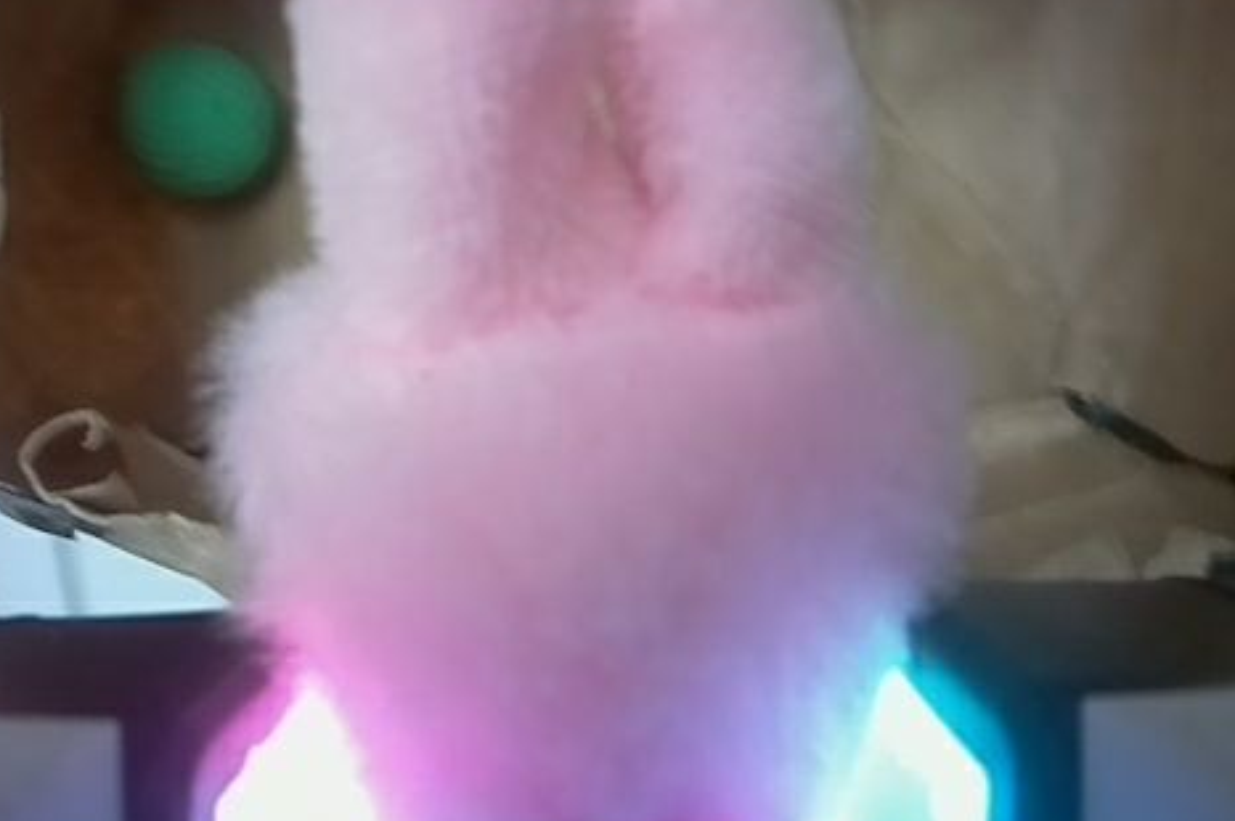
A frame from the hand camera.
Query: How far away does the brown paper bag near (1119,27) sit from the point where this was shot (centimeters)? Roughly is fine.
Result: 21 cm
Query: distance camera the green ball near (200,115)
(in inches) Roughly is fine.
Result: 9 in
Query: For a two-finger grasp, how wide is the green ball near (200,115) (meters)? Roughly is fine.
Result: 0.04 m
